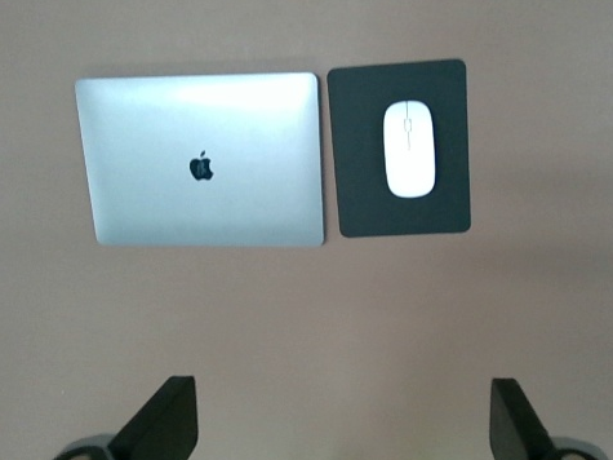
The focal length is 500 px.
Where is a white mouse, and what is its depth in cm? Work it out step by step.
Pixel: (409, 124)
Endpoints: (406, 101), (412, 197)
Apparent size = √((412 - 406)² + (197 - 101)²) = 96 px
Actual size ≈ 11.5 cm
Depth = focal length · actual size / apparent size = 500 · 11.5 / 96 = 59.9 cm
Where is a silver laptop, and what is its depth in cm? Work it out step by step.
Pixel: (203, 160)
Endpoints: (87, 165), (321, 159)
Apparent size = √((321 - 87)² + (165 - 159)²) = 234 px
Actual size ≈ 30.4 cm
Depth = focal length · actual size / apparent size = 500 · 30.4 / 234 = 65.0 cm
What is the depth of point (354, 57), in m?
0.591
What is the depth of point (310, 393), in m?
0.688
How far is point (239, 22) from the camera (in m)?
0.591
